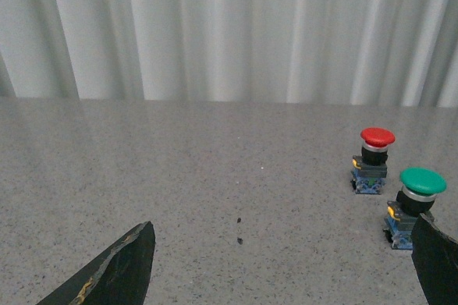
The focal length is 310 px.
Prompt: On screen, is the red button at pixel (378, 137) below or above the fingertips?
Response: above

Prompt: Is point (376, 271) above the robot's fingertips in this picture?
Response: no

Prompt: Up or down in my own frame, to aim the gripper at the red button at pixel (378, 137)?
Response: down

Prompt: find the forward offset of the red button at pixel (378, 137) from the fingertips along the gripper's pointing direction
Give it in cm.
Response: about 24 centimetres

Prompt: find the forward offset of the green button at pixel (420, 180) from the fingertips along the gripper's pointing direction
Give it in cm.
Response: about 15 centimetres

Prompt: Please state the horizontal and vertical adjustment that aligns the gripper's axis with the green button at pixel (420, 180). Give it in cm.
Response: 14 centimetres right, 8 centimetres down

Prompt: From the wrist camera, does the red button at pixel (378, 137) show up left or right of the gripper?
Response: right

